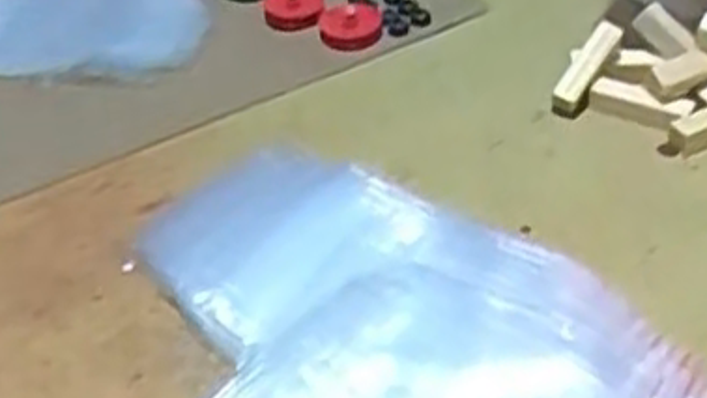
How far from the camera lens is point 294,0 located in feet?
1.867

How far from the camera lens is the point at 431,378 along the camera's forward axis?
37.4 cm

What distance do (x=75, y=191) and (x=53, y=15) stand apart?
0.178 metres

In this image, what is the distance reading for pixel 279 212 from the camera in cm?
45.1

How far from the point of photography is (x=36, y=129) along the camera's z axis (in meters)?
0.580

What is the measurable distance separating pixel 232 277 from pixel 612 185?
15.5 cm

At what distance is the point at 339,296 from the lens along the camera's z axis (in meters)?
0.409

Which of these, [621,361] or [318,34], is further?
[318,34]

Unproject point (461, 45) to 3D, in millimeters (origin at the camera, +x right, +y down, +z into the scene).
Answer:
(49, -70, 548)

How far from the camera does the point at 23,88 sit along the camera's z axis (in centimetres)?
55.4

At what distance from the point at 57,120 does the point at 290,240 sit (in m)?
0.189

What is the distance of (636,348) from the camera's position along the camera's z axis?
1.287ft

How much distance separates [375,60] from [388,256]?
0.152 meters

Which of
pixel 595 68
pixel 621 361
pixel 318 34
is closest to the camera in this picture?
pixel 621 361

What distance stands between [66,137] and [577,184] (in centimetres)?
25.6

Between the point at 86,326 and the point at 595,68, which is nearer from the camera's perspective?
the point at 86,326

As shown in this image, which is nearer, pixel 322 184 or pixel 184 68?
pixel 322 184

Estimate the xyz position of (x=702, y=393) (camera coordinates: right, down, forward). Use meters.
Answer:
(0.108, 0.060, 0.379)

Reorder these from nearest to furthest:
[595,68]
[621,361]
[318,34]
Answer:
[621,361], [595,68], [318,34]

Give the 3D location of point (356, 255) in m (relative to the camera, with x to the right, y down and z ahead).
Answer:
(0.001, 0.020, 0.425)

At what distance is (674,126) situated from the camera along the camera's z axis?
47.7cm

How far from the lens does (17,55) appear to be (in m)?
0.648

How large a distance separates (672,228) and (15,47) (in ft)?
1.222
